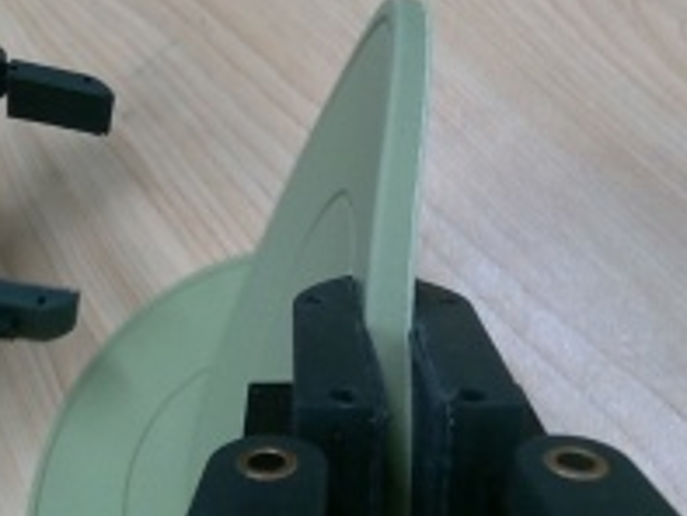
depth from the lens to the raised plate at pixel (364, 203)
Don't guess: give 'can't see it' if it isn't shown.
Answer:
5.2 inches
